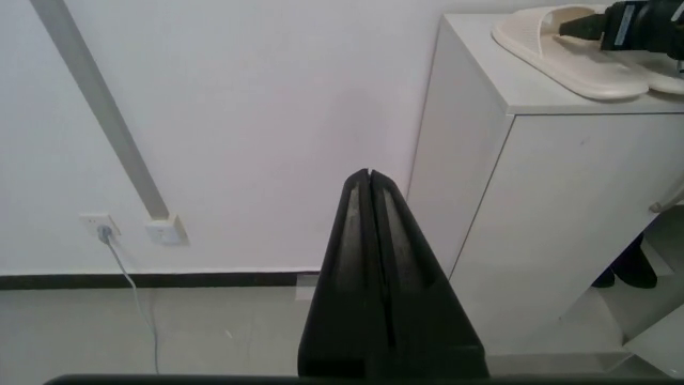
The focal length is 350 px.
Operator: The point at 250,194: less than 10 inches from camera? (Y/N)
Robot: N
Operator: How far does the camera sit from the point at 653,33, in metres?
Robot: 0.283 metres
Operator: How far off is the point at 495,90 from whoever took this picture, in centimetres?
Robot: 29.7 centimetres
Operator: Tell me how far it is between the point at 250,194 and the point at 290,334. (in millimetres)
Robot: 359 millimetres
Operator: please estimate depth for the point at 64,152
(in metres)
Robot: 0.584 metres
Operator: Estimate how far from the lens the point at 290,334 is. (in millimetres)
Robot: 805 millimetres
